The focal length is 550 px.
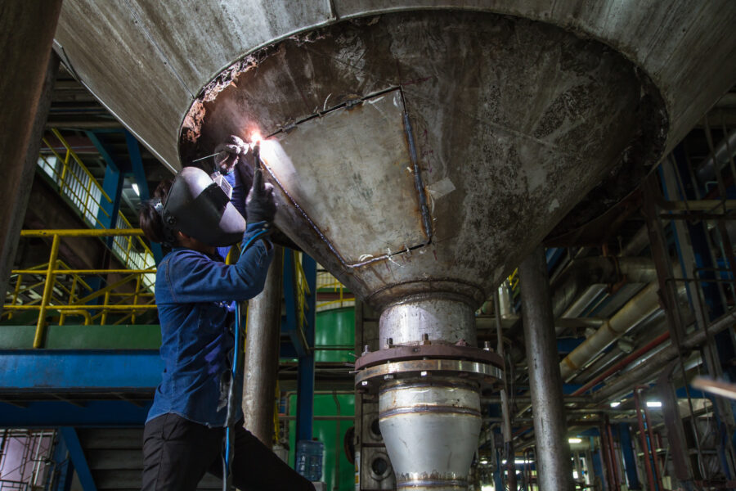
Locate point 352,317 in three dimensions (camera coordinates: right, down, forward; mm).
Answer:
(-338, 1533, 11594)

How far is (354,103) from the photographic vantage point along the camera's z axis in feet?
6.79

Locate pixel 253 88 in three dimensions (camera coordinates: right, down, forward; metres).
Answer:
(-0.44, -0.61, 2.12)

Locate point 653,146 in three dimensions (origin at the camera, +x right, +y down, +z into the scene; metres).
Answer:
(1.34, -0.47, 2.57)

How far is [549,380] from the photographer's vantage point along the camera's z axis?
4.68 meters

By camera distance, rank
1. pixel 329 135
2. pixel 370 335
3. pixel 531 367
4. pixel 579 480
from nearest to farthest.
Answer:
pixel 329 135 < pixel 531 367 < pixel 370 335 < pixel 579 480

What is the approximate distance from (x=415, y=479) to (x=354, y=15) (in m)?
1.73

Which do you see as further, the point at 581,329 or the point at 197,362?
the point at 581,329

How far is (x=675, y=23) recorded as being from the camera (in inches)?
74.5

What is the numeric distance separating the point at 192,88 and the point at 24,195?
0.83 m

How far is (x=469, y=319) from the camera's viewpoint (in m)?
2.47

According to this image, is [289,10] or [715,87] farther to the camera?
[715,87]

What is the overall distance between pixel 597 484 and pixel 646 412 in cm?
904

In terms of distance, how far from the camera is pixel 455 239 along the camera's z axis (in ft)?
7.60

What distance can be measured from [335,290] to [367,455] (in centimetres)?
688

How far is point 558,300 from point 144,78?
653cm

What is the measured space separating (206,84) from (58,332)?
4.31 meters

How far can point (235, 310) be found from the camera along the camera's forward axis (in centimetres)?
207

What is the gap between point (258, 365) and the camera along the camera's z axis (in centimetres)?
449

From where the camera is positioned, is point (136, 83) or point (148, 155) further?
point (148, 155)

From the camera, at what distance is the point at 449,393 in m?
2.22

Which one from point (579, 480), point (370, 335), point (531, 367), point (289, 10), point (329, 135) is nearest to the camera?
point (289, 10)

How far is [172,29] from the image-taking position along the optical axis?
1940mm
